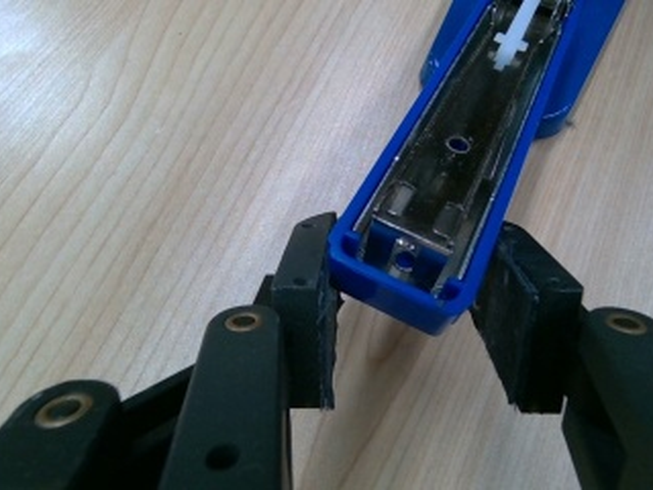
Q1. Depth reading at the surface at (x=488, y=370)? (in mm) Answer in JSON.
A1. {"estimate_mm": 118}

Q2. Under 70mm from the camera, the surface at (x=229, y=284)? Answer in JSON.
A2. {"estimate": false}

Q3. how far is it the surface at (x=488, y=370) to the surface at (x=486, y=390)
(in mm) Answer in JSON.
A3. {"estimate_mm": 5}

